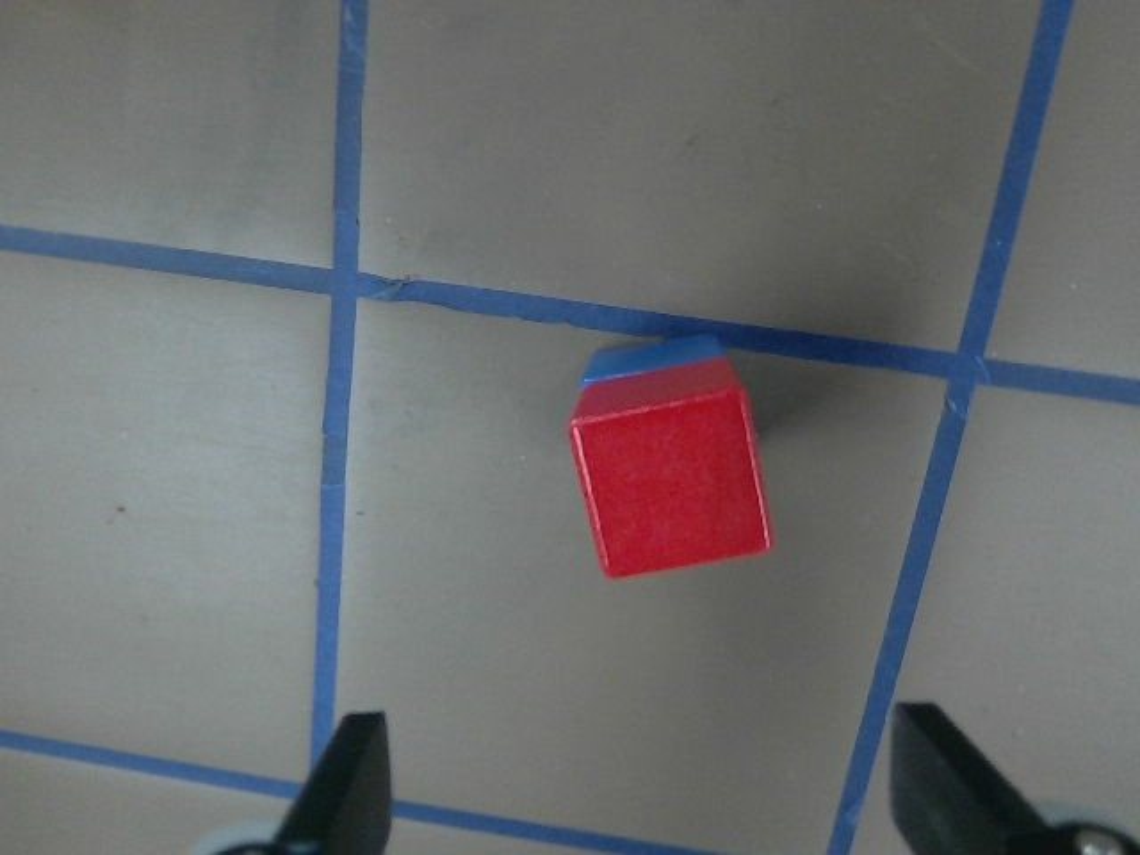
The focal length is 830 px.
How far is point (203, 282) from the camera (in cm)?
32.4
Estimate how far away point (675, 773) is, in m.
0.365
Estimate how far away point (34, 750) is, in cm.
39.4
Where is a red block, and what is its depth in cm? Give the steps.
Location: (663, 440)
Edges: (582, 486), (756, 451)
Span in the image = sqrt((756 - 582)**2 + (486 - 451)**2) = 177 px
Real span ~ 4.9 cm
Distance from the camera = focal length * real span / span in the image = 830 * 4.9 / 177 = 23.0 cm
